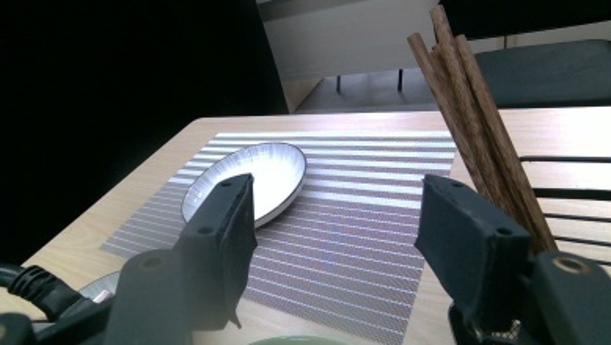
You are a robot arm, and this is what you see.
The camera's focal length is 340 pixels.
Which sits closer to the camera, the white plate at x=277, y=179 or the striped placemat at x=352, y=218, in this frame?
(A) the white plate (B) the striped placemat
B

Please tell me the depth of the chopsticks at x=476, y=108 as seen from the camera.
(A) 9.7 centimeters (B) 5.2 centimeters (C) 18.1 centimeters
C

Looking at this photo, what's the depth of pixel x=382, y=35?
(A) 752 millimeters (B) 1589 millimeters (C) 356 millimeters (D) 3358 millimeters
B

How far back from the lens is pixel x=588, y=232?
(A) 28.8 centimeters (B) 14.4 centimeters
A

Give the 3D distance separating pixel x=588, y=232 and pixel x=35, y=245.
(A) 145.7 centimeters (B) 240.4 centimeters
A

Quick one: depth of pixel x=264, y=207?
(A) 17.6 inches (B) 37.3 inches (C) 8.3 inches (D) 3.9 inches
A

